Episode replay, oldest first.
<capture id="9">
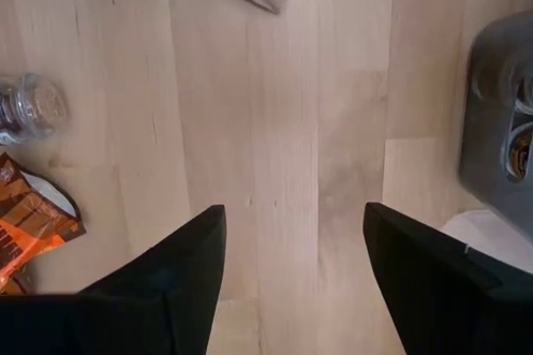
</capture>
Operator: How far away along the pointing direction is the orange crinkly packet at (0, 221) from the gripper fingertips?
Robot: Around 9.6 cm forward.
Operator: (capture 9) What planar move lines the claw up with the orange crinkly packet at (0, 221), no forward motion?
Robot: That's 17.7 cm to the left and 5.7 cm down.
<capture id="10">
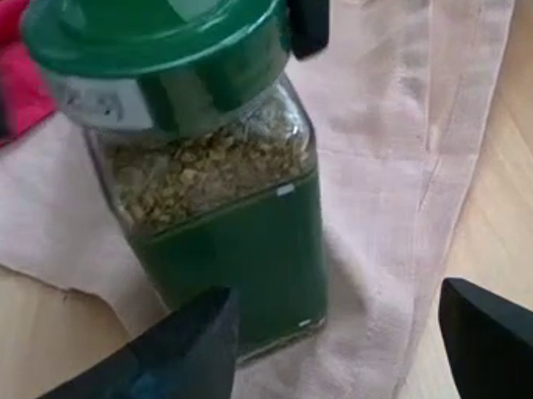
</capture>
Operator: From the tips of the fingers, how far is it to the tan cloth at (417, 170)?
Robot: Close to 9.8 cm.
